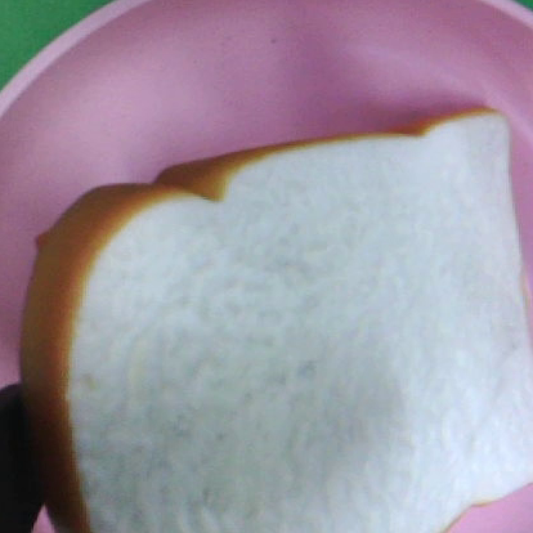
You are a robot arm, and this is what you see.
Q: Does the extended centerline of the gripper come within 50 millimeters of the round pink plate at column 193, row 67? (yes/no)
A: No
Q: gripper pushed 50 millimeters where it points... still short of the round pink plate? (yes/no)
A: Yes
